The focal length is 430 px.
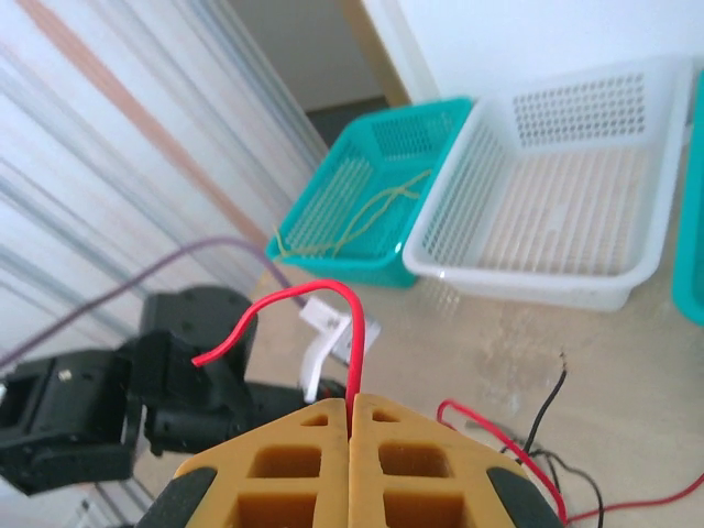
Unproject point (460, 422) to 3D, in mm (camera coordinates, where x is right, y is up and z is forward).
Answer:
(123, -179, 477)

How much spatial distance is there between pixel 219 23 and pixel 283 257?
1.567 feet

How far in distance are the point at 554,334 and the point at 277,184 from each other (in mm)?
658

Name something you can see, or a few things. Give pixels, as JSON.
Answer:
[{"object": "red wire", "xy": [356, 341]}]

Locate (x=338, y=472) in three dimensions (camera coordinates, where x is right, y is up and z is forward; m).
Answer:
(-0.002, -0.031, 0.063)

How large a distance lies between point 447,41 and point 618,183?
0.36 metres

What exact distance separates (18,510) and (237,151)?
0.69m

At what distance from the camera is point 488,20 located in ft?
2.13

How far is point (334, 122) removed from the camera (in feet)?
9.87

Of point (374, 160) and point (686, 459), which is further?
point (374, 160)

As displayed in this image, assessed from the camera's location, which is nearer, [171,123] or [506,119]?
[506,119]

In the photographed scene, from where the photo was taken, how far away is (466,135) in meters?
0.63

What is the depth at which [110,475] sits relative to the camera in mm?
265

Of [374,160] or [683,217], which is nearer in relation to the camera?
[683,217]

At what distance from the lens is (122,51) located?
2.297 ft

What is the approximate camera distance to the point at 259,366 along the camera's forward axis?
704mm

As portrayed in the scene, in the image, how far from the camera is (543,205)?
1.970 ft

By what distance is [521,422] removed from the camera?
444 millimetres
